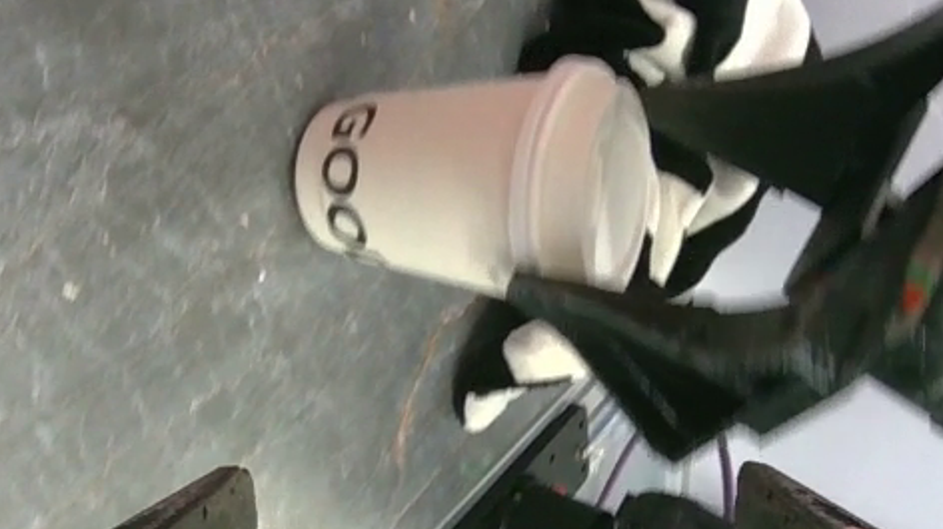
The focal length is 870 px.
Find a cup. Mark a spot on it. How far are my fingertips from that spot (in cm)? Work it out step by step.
Where the fingertips would meet: pixel (490, 478), depth: about 14.9 cm
Cup: pixel (478, 182), depth: about 28.3 cm
Ahead = object depth - fingertip depth = 28.3 - 14.9 = 13.4 cm
Right of the fingertips: about -0.6 cm
Down from the fingertips: about -8.0 cm
Total distance = sqrt(ahead^2 + right^2 + down^2) = sqrt(13.4^2 + (-0.6)^2 + (-8.0)^2) = 15.6 cm
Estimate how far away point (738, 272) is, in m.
0.73
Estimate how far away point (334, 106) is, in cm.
33.9
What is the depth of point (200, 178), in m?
0.30
